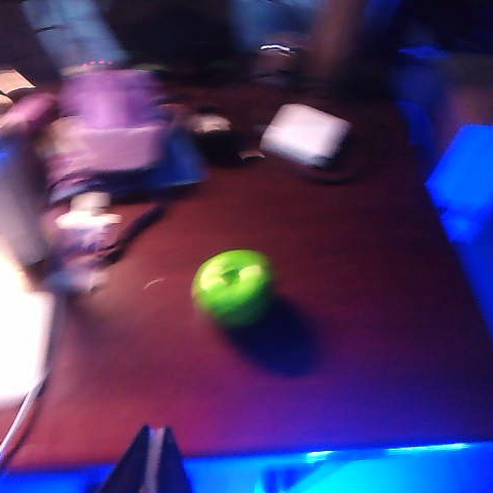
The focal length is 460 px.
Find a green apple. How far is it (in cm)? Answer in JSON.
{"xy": [234, 285], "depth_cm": 47.2}
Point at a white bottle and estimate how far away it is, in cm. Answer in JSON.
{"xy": [6, 200], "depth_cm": 46.8}
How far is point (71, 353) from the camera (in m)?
0.501
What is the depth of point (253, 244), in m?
0.582
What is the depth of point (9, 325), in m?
0.506
